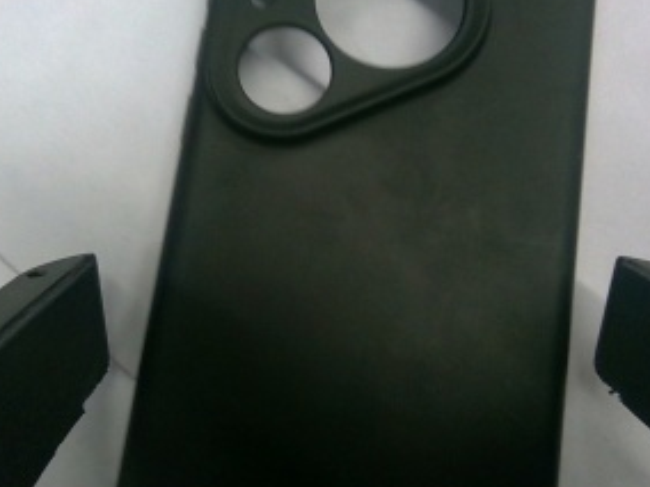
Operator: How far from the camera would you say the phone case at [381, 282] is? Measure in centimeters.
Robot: 9.0
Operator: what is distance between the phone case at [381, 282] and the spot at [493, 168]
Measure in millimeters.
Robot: 30
